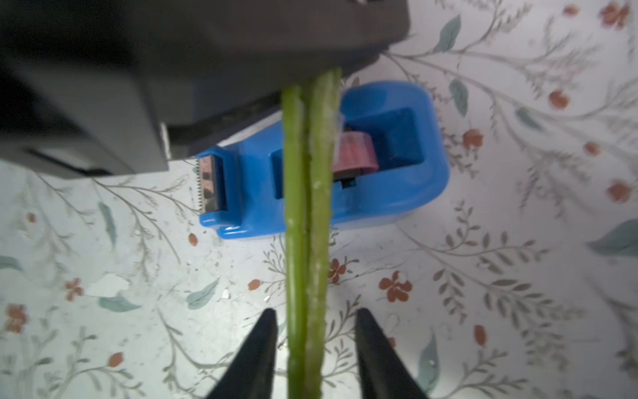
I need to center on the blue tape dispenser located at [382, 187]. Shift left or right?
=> Right, as far as I can tell.
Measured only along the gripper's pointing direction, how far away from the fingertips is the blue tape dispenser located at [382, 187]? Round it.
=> Still 2 cm.
